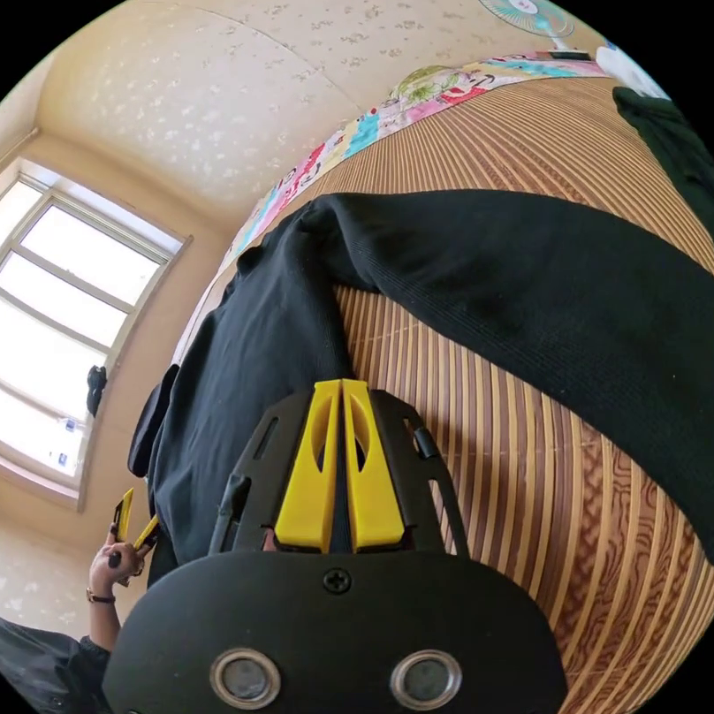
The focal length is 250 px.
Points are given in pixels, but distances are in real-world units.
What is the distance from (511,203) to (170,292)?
1961 millimetres

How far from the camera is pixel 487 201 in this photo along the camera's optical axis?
0.18m

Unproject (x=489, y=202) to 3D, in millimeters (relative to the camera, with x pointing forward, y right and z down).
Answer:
(179, 115, -135)

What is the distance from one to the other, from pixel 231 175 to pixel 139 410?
1709 mm

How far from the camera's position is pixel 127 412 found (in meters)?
1.17

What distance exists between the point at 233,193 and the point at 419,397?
78.68 inches

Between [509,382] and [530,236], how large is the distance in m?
0.11

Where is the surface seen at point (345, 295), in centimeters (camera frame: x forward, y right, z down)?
(25.7, -1.2, -6.4)

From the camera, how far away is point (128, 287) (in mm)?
1372

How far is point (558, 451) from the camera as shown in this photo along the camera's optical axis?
92 millimetres

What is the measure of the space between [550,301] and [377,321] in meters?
0.13

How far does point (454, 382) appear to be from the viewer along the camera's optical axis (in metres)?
0.15

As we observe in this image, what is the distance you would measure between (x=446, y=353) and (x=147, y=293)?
202.0 centimetres

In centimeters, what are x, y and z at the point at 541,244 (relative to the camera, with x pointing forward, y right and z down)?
(13.5, 12.5, -7.9)

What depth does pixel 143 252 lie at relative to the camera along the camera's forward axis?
1439 millimetres

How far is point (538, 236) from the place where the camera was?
13.9 cm

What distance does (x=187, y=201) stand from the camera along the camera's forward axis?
1459mm

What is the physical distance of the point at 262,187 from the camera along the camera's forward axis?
1435mm
